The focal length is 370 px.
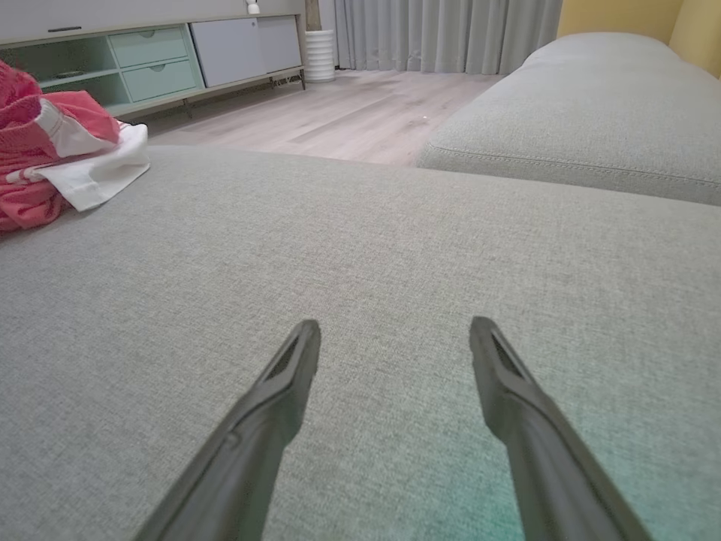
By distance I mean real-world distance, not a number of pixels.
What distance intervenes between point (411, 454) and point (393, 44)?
13.658 ft

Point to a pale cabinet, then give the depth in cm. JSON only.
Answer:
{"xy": [133, 61], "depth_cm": 193.2}

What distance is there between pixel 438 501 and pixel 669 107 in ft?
2.339

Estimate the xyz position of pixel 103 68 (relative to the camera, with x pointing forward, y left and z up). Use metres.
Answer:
(1.873, 1.219, 0.956)

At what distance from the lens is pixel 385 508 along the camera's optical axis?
0.102 meters

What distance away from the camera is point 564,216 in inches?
9.30

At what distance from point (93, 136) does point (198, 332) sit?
24.8 cm

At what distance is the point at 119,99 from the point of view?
1.945 m

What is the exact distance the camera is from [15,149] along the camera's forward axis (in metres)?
0.284

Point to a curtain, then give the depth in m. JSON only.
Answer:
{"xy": [434, 31], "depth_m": 3.413}

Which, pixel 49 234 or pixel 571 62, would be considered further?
pixel 571 62

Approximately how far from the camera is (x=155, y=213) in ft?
0.939

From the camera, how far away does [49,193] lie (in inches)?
11.71

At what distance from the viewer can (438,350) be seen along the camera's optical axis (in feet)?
0.480

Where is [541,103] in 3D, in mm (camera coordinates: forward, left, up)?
(584, -288, 266)

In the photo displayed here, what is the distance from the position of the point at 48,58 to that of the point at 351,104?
154.6 cm

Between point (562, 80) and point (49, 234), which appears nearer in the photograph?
point (49, 234)

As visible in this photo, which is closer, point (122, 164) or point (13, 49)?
point (122, 164)

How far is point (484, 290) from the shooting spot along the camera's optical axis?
0.174 m
